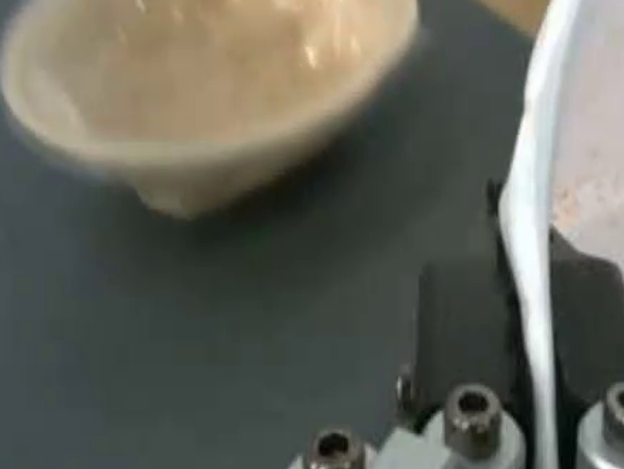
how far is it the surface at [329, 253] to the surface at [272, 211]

~3.9cm

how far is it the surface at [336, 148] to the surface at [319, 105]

~8.5cm

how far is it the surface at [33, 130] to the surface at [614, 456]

~30.1cm

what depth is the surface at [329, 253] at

~38.5cm

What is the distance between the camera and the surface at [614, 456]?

~8.5cm

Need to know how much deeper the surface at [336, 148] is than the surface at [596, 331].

~32.5cm

